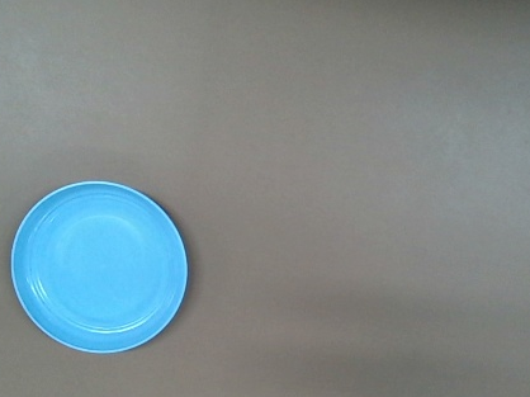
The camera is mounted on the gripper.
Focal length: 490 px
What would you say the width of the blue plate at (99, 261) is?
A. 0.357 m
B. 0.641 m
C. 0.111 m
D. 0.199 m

D

